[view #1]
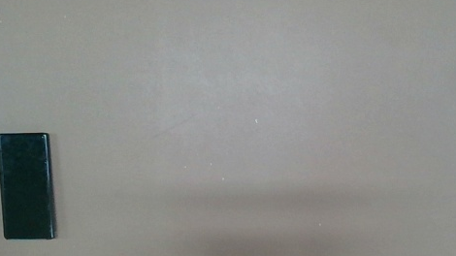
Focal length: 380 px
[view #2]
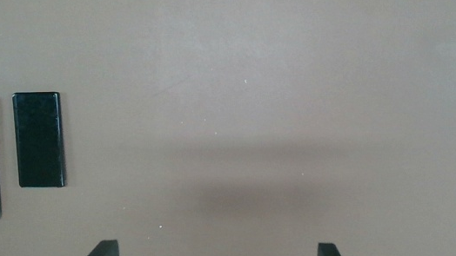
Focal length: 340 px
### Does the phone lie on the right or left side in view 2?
Left.

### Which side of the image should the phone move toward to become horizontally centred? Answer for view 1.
Right.

